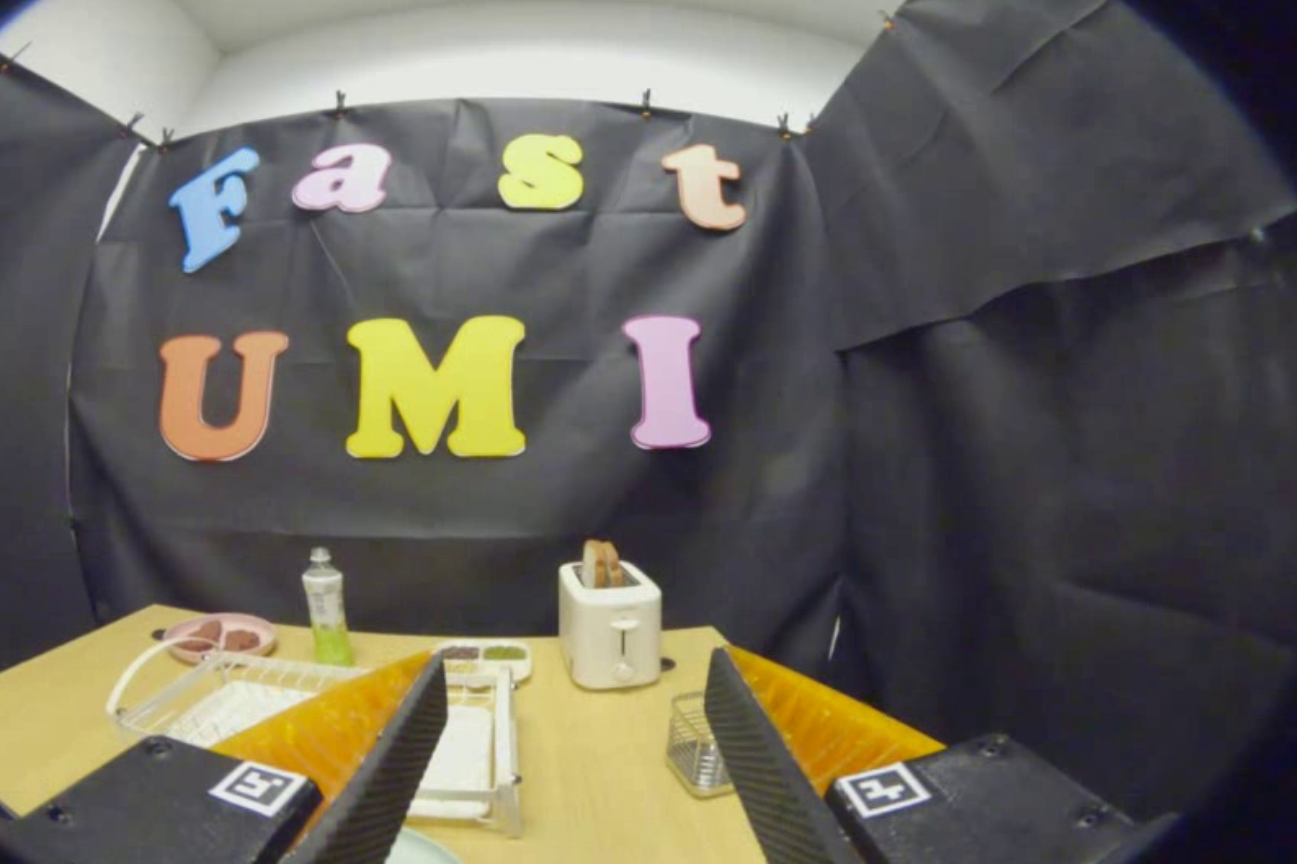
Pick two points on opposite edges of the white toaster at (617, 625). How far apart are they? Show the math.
True size ≈ 13.3 cm
Endpoints: (561, 625), (659, 625)
Size in the image = 659 − 561 = 98 px
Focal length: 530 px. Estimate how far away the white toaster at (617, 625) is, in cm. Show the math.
Distance from the camera = focal length × true size ÷ size in the image = 530 × 13.3 ÷ 98 = 71.9 cm
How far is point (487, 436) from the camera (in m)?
1.005
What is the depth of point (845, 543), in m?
1.086
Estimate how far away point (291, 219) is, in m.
0.925
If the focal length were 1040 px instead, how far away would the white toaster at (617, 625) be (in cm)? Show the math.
Distance from the camera = focal length × true size ÷ size in the image = 1040 × 13.3 ÷ 98 = 141.1 cm
